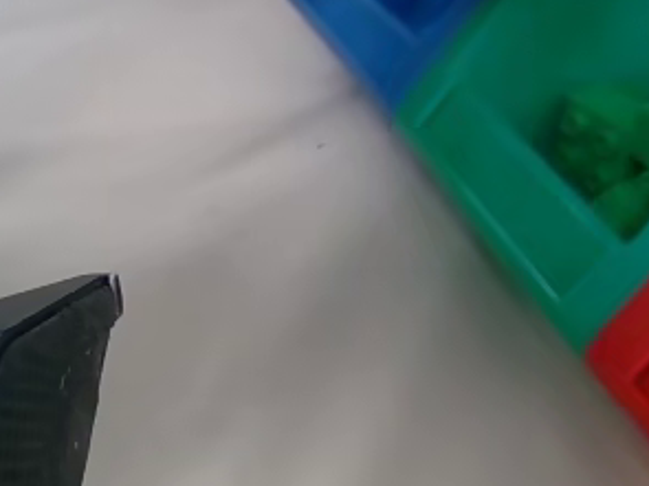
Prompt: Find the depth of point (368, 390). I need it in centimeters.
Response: 24.9 centimeters.

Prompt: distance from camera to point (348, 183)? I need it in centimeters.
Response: 32.6 centimeters.

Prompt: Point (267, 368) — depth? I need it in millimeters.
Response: 257 millimeters.

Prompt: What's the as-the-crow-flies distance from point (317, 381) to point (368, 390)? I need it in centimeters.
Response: 1.5 centimeters.

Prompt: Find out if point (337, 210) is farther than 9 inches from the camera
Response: Yes.

